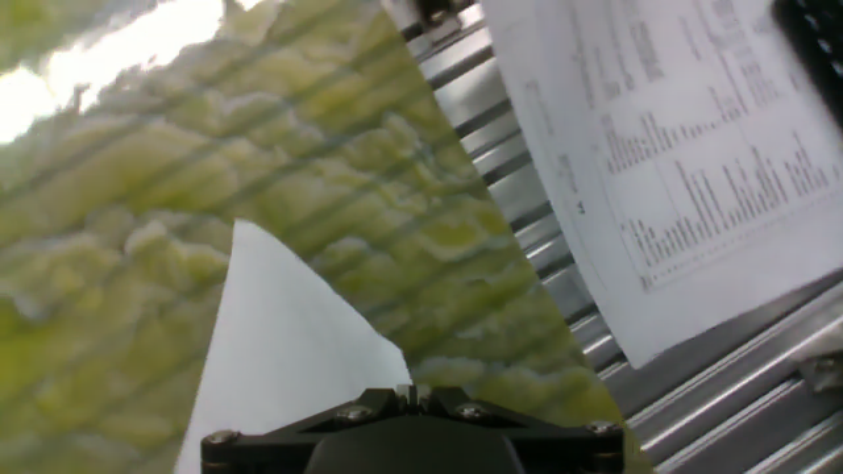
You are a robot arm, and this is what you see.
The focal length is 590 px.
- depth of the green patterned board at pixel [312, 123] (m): 0.421
